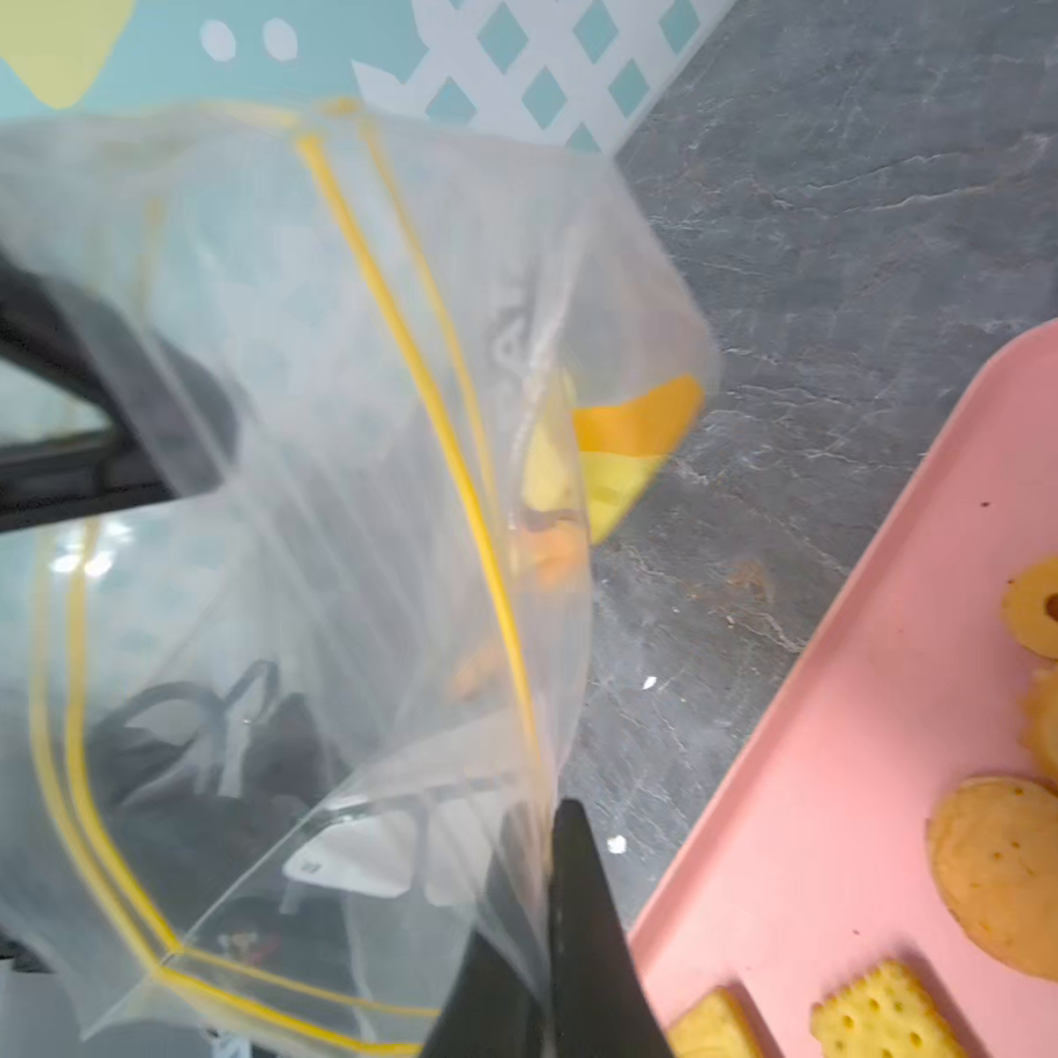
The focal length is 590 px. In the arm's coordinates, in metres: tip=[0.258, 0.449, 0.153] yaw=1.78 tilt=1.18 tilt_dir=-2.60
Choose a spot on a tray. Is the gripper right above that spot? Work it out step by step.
Tray: at (861, 732)
Going straight down, the gripper lands at: (825, 900)
Offset right in the image ≈ 0.023 m
Offset up in the image ≈ 0.043 m
Image right, in the arm's axes = (cos(yaw), sin(yaw)) = (cos(1.78), sin(1.78)) = (-0.208, 0.978)
Image up, in the arm's axes = (-sin(yaw), cos(yaw)) = (-0.978, -0.208)
Move = offset right · image right + offset up · image up = 0.023 · (-0.208, 0.978) + 0.043 · (-0.978, -0.208) = (-0.047, 0.014) m
Goal = tip + move = (0.258, 0.449) + (-0.047, 0.014) = (0.211, 0.463) m
Length of the move = √((-0.047)² + 0.014²) = 0.049 m
Lined up (within 0.02 m)? 0.049 ≥ 0.02, so no
